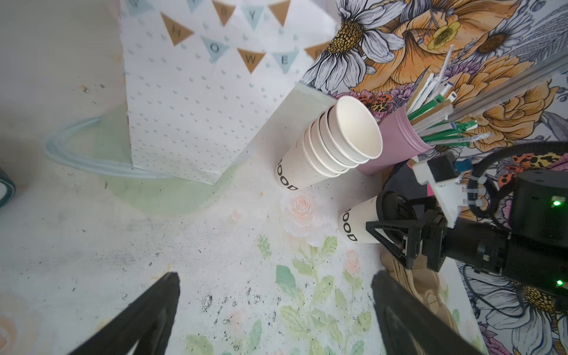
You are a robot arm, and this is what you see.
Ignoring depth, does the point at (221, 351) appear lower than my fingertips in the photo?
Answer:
yes
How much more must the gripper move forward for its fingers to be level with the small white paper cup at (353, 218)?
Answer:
0.241 m
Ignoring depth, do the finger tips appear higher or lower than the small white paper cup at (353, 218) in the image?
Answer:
lower
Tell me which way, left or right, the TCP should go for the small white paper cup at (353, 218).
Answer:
right
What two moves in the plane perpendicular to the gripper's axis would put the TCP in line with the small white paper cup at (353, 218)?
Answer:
0.146 m to the right; 0.160 m down
